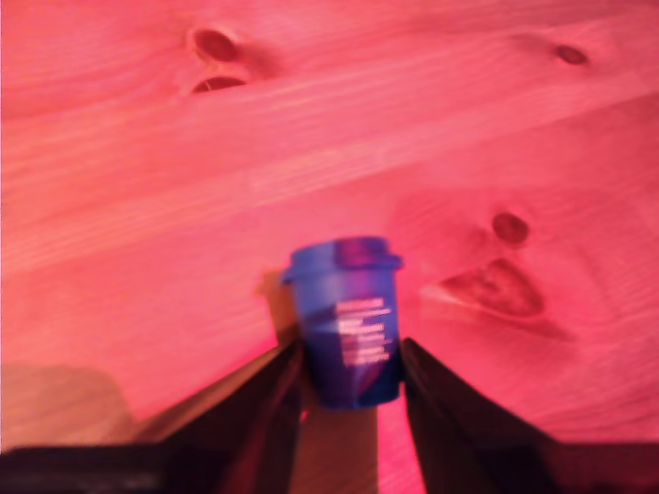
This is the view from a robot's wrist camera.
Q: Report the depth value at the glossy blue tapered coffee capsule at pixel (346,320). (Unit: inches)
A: 4.6 in
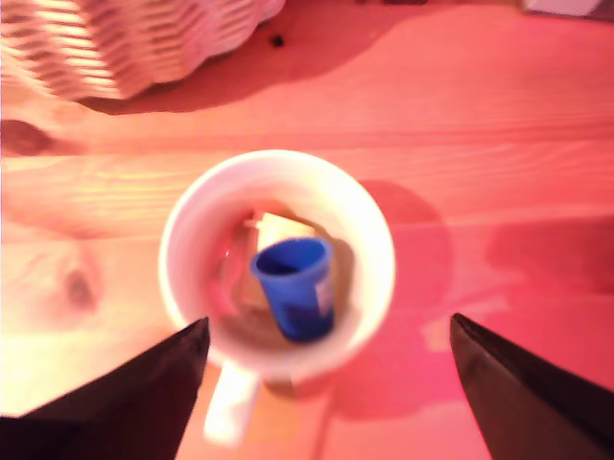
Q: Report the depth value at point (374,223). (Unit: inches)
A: 6.3 in
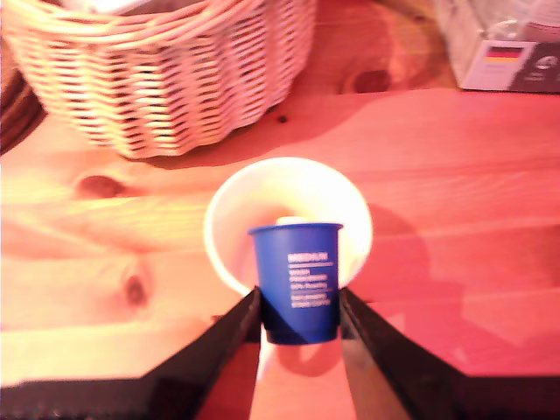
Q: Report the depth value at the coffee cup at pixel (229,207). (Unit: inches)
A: 8.5 in
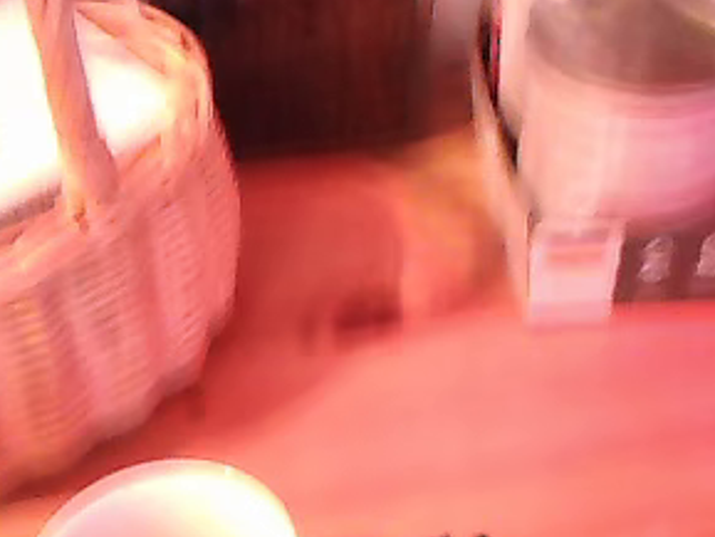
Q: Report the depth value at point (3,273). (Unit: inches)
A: 15.1 in
